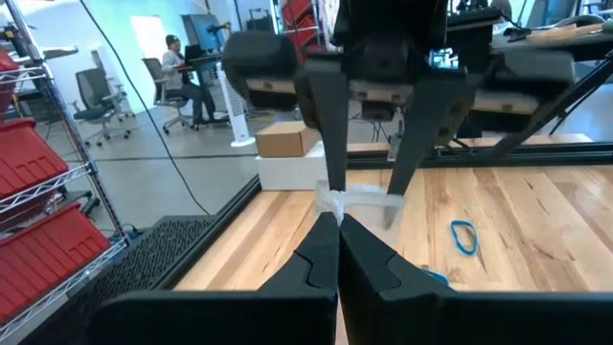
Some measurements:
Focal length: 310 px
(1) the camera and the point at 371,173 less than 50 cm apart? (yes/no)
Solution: no
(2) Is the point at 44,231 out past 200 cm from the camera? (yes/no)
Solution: no
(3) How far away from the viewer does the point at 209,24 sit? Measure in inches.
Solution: 161 in
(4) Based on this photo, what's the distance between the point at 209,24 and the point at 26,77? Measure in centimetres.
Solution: 360 cm
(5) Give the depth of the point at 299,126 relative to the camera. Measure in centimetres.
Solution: 66 cm
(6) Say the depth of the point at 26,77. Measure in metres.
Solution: 0.94 m
